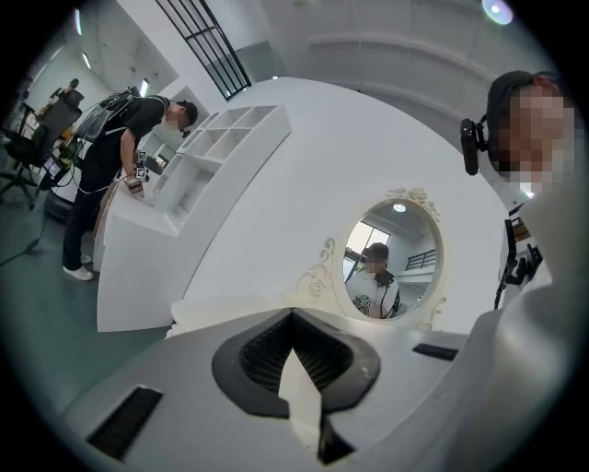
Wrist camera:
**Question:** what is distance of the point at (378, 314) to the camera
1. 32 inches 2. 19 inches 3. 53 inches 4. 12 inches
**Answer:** 2

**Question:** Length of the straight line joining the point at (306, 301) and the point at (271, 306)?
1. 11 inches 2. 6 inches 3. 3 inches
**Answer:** 2

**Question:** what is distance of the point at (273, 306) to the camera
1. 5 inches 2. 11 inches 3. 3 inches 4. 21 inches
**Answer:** 4

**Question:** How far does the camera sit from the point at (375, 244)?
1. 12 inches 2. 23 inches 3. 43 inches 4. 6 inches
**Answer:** 2

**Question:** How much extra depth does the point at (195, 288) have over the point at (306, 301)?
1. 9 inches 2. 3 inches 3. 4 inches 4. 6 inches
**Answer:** 1

